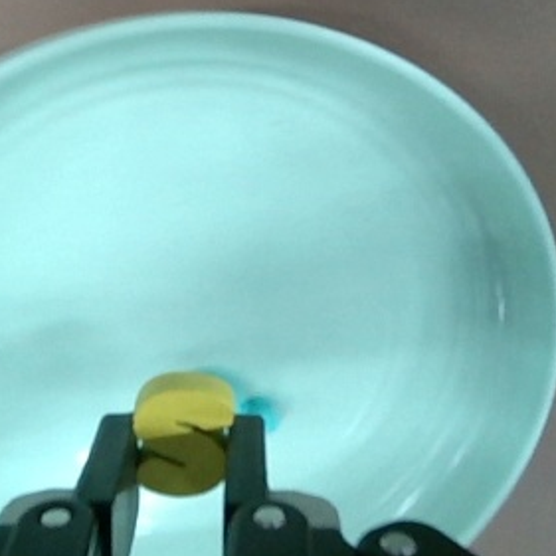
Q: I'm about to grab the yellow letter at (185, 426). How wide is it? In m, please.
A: Around 0.019 m.
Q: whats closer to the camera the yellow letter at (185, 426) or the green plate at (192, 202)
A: The yellow letter.
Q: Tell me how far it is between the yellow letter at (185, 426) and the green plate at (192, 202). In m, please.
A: Around 0.064 m.
